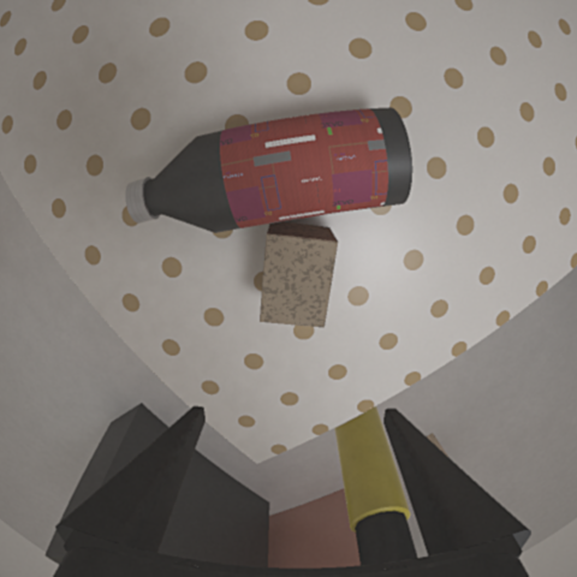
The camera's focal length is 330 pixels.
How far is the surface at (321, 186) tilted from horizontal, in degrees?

22

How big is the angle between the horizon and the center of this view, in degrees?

68

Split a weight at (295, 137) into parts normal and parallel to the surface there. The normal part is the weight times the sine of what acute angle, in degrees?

57

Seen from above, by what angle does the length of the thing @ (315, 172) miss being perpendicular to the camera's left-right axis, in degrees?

80

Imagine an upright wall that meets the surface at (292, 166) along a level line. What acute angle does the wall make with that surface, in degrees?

87

